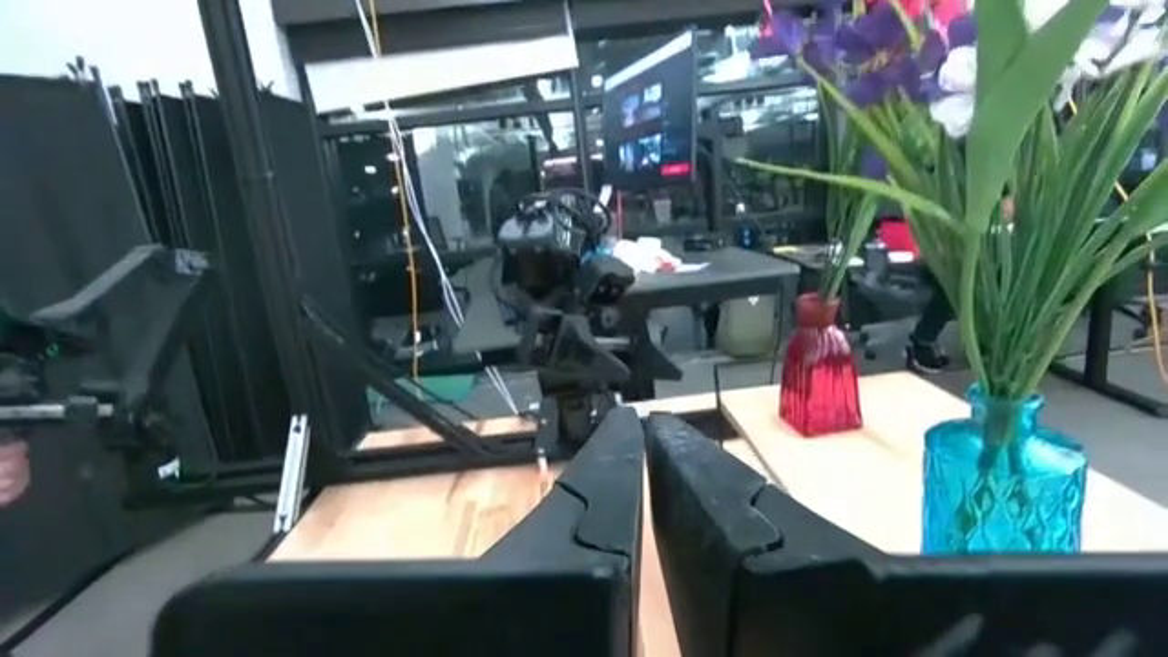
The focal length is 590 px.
to get centred horizontally in the frame, the red vase @ x=822, y=385 needs to go left.
Camera depth of the red vase @ x=822, y=385 relative to the blue vase @ x=1004, y=464: farther.
